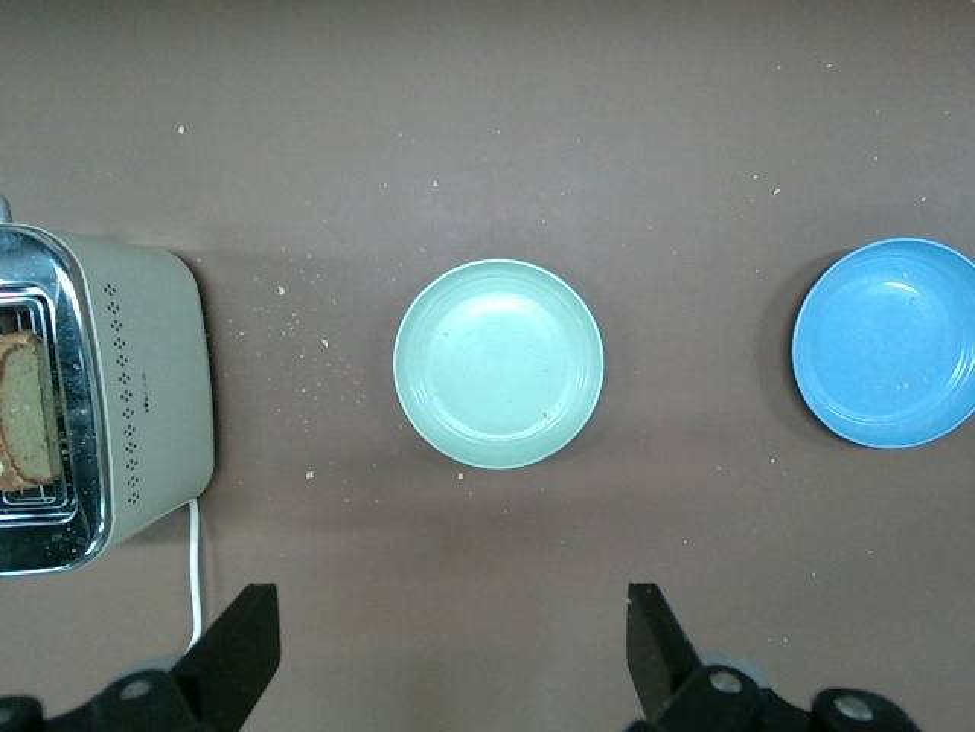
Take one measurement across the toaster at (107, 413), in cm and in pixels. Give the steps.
Physical size ≈ 23.6 cm
Edges: (107, 238), (107, 546)
Size in the image = 546 − 238 = 308 px
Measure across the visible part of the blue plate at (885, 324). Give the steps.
Physical size ≈ 19.5 cm
Edges: (883, 241), (883, 447)
Size in the image = 447 − 241 = 206 px
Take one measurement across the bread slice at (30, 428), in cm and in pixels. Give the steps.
Physical size ≈ 10.3 cm
Edges: (30, 333), (30, 487)
Size in the image = 487 − 333 = 154 px
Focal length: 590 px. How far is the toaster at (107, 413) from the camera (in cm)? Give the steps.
Distance from the camera = focal length × physical size ÷ size in the image = 590 × 23.6 ÷ 308 = 45.2 cm
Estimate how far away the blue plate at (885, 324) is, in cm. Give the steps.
Distance from the camera = focal length × physical size ÷ size in the image = 590 × 19.5 ÷ 206 = 55.8 cm
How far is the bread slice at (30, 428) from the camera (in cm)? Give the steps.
Distance from the camera = focal length × physical size ÷ size in the image = 590 × 10.3 ÷ 154 = 39.5 cm
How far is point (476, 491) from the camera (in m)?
0.59
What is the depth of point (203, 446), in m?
0.55
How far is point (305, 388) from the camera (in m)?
0.58
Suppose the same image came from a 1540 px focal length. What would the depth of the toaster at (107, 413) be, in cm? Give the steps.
Distance from the camera = focal length × physical size ÷ size in the image = 1540 × 23.6 ÷ 308 = 118.0 cm
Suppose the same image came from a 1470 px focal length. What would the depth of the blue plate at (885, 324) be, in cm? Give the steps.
Distance from the camera = focal length × physical size ÷ size in the image = 1470 × 19.5 ÷ 206 = 139.2 cm
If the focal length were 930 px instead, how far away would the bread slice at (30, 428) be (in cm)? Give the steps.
Distance from the camera = focal length × physical size ÷ size in the image = 930 × 10.3 ÷ 154 = 62.2 cm
